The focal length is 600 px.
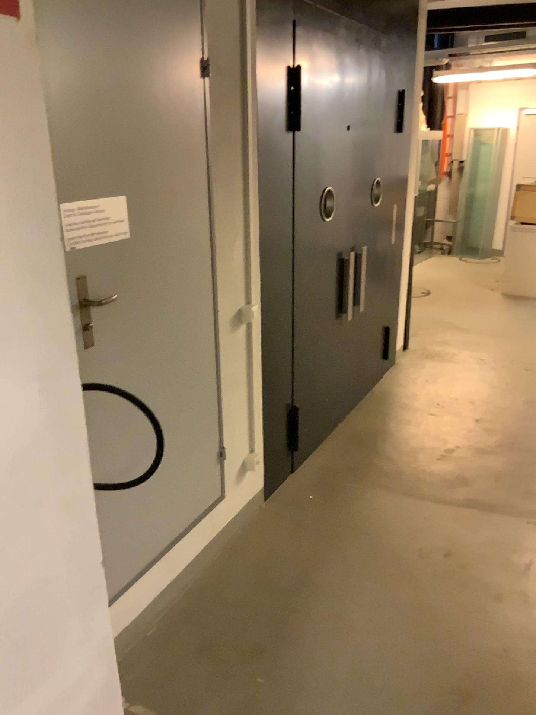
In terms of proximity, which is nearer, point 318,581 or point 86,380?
point 86,380

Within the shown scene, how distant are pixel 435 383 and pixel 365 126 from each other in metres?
2.14

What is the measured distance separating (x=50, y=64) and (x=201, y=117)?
0.74 m

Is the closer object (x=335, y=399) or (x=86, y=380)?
(x=86, y=380)

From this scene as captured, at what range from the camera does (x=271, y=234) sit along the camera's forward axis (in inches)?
115

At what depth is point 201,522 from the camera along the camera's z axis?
9.02 ft

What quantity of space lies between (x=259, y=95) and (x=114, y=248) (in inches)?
45.6

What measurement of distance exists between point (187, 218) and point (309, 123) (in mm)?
1203

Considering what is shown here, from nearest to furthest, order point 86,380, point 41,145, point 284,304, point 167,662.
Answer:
point 41,145
point 86,380
point 167,662
point 284,304

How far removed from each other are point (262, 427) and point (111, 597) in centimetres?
121

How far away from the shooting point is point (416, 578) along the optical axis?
271 centimetres

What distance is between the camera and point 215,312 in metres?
2.57

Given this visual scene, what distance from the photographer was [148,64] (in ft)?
6.33

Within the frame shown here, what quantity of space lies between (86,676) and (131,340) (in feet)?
3.51

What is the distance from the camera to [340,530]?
305cm

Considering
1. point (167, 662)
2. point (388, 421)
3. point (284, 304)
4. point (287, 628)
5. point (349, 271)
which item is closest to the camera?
point (167, 662)

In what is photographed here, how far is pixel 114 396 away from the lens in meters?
2.03

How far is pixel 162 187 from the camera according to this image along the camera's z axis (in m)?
2.10

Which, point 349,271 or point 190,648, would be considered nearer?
point 190,648

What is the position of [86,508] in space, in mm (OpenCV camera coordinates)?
(-379, 333, 1257)

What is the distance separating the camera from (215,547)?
2.90m

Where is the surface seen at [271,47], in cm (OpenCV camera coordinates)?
(2, -134, 266)

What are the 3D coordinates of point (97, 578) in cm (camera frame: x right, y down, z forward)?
(-38, 51, 134)
